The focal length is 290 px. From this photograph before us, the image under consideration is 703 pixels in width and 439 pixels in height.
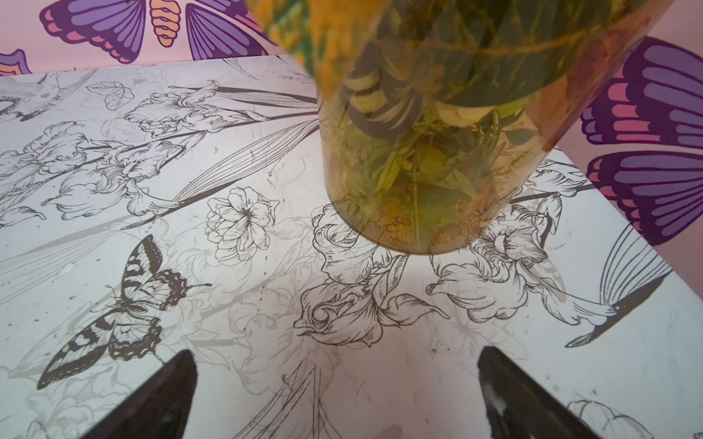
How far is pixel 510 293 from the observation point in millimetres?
200

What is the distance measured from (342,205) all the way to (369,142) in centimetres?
7.1

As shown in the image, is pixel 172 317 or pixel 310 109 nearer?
pixel 172 317

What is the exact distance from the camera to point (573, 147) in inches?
12.40

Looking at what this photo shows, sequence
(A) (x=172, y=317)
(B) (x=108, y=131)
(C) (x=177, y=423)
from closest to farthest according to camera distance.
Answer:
(C) (x=177, y=423)
(A) (x=172, y=317)
(B) (x=108, y=131)

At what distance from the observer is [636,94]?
9.99 inches

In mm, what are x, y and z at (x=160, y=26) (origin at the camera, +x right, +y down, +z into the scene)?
(-231, -217, 324)

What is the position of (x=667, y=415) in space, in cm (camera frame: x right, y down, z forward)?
(16.8, 9.7, 16.7)

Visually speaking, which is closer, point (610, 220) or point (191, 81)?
point (610, 220)

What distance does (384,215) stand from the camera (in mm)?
187

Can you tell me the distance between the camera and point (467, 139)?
0.132 m

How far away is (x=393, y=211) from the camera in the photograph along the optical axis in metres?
0.181

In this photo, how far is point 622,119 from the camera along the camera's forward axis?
26.8 cm

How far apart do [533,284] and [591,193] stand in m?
0.115

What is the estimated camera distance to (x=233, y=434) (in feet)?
0.480

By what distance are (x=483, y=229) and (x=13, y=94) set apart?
19.13 inches

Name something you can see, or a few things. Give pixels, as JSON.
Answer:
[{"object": "amber glass vase", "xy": [422, 150]}]

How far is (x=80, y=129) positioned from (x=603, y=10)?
38.5 cm
